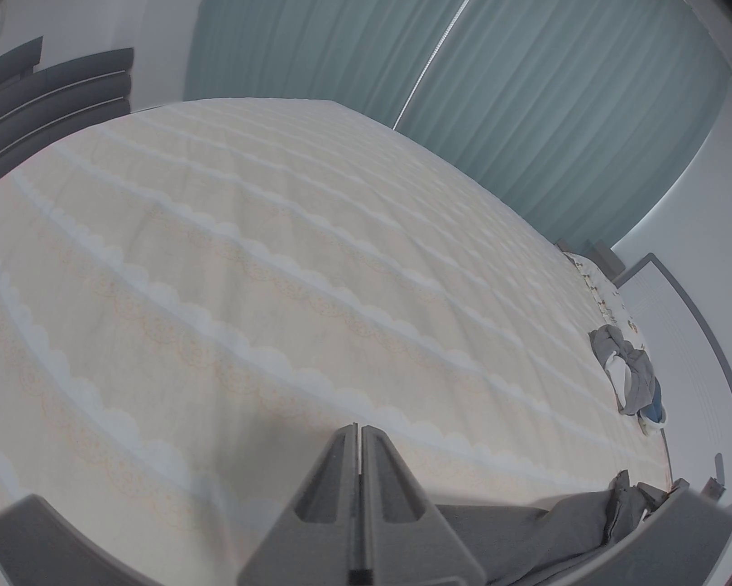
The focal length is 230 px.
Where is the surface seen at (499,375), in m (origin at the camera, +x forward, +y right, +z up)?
(0.211, 0.136, -0.081)

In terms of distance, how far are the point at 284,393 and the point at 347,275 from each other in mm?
113

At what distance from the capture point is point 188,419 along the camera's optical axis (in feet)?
0.292

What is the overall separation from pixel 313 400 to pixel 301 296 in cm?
7.5

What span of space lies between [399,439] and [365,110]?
158.7cm

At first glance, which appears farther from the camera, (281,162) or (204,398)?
(281,162)

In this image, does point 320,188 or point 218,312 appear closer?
point 218,312

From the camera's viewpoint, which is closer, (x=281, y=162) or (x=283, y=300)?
(x=283, y=300)

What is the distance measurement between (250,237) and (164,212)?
0.278ft

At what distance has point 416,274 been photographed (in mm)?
251

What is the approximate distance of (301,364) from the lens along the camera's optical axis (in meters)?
0.137

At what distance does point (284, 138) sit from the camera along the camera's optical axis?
360mm

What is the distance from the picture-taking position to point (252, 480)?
8.5 centimetres

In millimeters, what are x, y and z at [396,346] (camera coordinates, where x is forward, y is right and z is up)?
(178, 24, -41)

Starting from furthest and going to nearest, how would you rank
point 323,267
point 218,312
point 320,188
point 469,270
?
1. point 469,270
2. point 320,188
3. point 323,267
4. point 218,312

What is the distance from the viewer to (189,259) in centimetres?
14.5

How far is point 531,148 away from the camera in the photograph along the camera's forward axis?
110.0cm

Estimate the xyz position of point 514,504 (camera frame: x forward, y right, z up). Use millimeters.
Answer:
(127, 123, -168)

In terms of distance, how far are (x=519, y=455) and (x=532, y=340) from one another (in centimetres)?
18.1

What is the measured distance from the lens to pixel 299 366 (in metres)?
0.136

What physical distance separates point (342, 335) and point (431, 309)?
10.3cm

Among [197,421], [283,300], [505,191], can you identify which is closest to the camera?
[197,421]

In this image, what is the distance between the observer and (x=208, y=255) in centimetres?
15.4
